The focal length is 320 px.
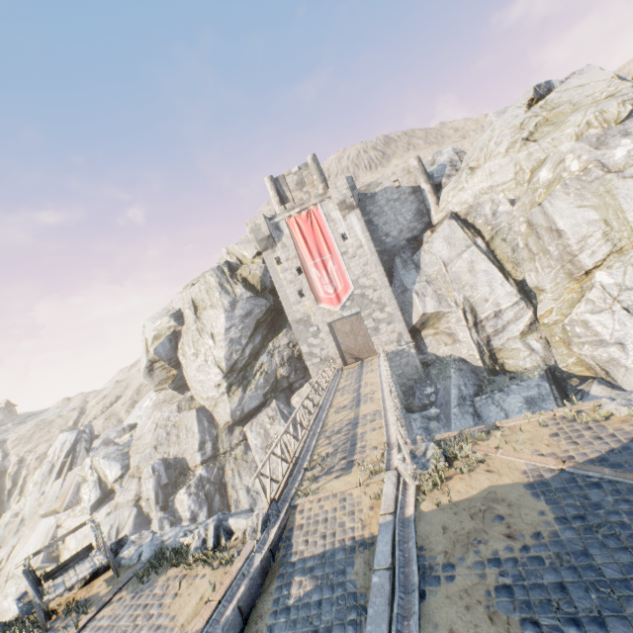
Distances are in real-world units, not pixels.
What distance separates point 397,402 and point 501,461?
618 centimetres

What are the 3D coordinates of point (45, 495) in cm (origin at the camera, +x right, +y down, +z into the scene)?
(-2710, 1788, 3170)

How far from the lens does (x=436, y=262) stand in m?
25.9

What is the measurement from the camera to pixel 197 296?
31922 mm

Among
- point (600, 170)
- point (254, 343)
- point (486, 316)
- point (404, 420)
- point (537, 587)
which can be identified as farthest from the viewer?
point (254, 343)

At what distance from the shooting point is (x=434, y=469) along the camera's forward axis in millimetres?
8008

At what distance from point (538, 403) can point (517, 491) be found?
1509cm

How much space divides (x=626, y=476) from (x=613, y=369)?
555 inches

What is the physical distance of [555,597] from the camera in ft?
14.5

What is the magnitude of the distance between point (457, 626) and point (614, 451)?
16.1 ft

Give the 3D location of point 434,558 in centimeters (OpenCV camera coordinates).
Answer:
(216, 442, 579)

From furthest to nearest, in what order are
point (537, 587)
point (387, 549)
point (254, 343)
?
point (254, 343), point (387, 549), point (537, 587)

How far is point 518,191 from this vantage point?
22.7 meters

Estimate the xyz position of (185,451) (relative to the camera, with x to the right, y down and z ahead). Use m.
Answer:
(-11.89, 12.25, 28.72)

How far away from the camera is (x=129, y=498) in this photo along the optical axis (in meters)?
27.3

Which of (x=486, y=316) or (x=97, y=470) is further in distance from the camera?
(x=97, y=470)

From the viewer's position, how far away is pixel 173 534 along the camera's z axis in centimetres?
1016

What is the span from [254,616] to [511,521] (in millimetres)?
5566

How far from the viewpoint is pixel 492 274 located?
74.4 ft

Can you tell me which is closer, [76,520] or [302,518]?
[302,518]

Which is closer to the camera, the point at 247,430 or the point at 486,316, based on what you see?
the point at 486,316

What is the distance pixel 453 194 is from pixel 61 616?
3093cm

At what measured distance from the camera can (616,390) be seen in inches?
637
